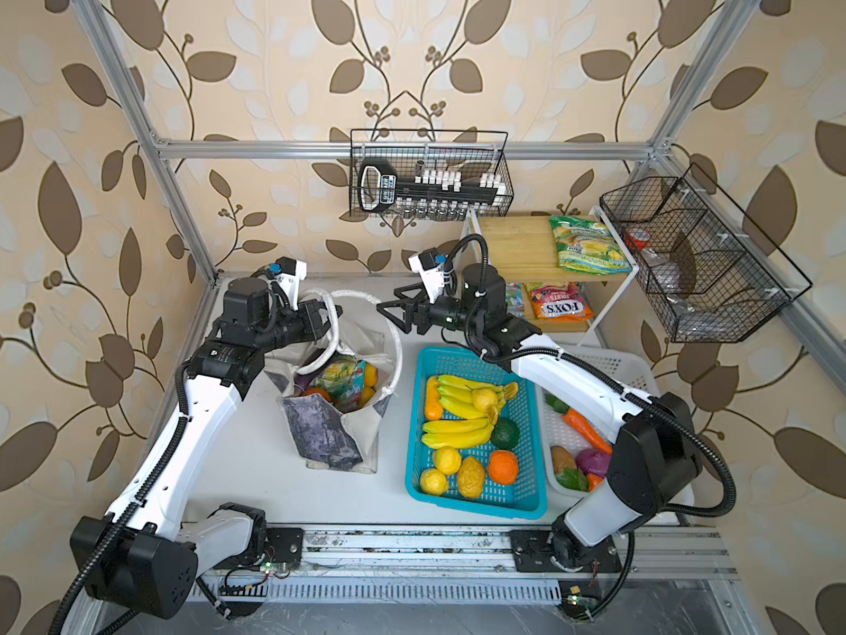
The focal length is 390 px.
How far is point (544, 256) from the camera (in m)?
0.80
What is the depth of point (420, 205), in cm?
88.1
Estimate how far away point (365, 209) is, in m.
0.89
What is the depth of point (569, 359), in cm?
53.9
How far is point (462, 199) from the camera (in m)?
0.86
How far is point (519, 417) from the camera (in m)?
0.87
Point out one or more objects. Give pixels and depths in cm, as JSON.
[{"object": "black tool in basket", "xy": [379, 188], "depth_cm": 85.3}, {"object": "small orange fruit", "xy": [434, 409], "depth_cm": 89.8}, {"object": "yellow corn cob", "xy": [471, 474], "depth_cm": 80.2}, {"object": "yellow round fruit", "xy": [433, 482], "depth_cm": 78.9}, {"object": "orange tangerine", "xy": [504, 466], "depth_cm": 79.8}, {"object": "yellow lemon", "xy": [448, 460], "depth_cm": 81.9}]
